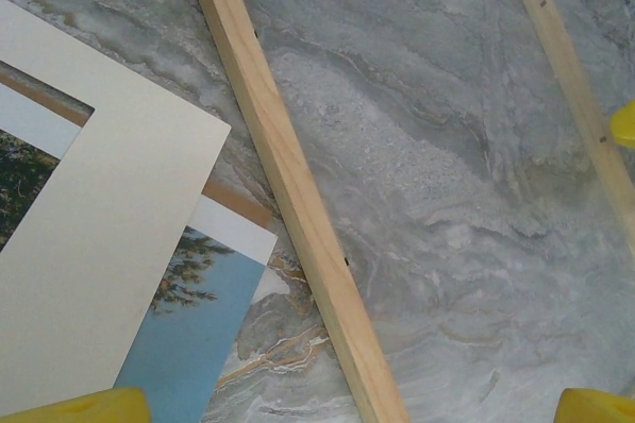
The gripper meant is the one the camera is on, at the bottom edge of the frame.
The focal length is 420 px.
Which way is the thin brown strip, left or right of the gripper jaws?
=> Left
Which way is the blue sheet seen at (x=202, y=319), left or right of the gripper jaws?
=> Left
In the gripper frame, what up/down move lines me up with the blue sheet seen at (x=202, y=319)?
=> Down 0.025 m
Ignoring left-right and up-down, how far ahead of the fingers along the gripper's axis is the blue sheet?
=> 0.072 m
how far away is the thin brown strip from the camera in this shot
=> 0.190 m
